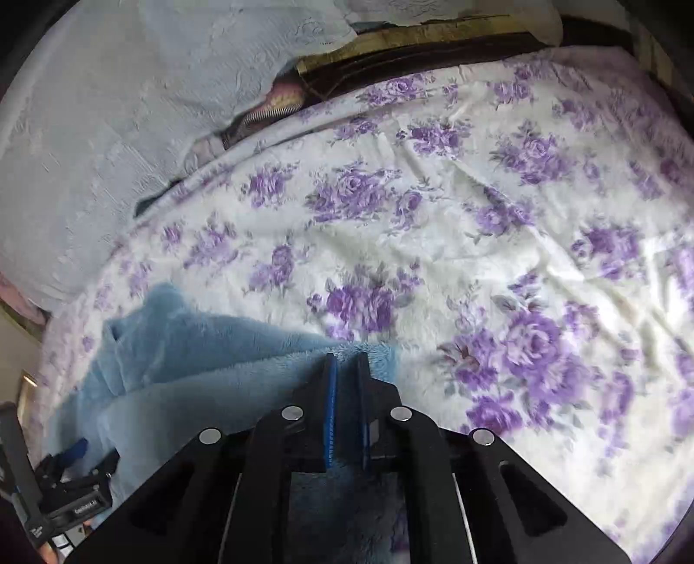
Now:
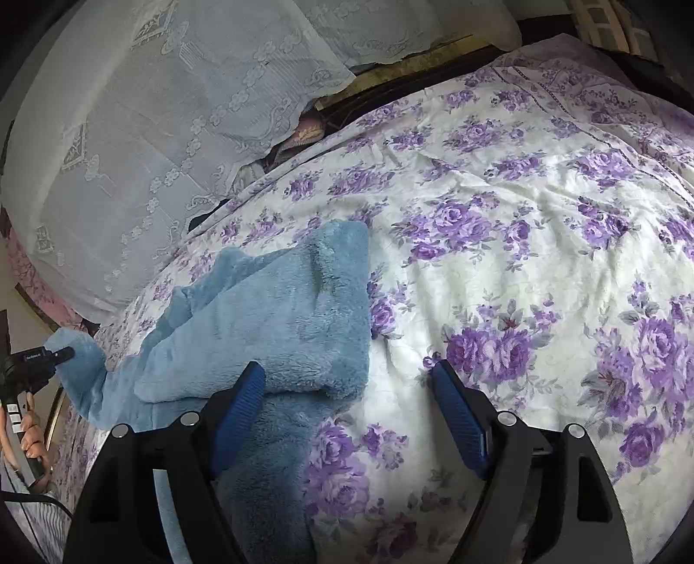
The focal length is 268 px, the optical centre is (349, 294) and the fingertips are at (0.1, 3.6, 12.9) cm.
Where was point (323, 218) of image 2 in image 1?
[296, 252]
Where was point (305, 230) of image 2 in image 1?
[267, 268]
